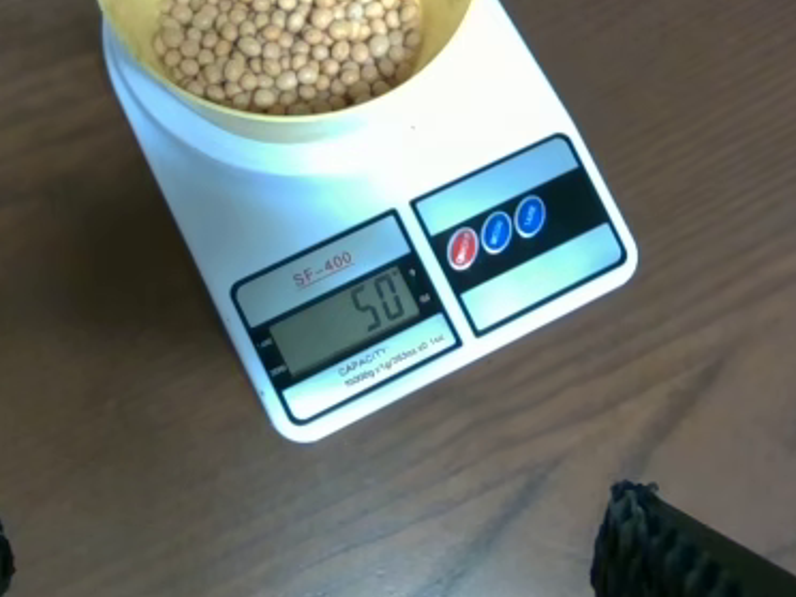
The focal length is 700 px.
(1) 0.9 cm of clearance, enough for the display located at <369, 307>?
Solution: no
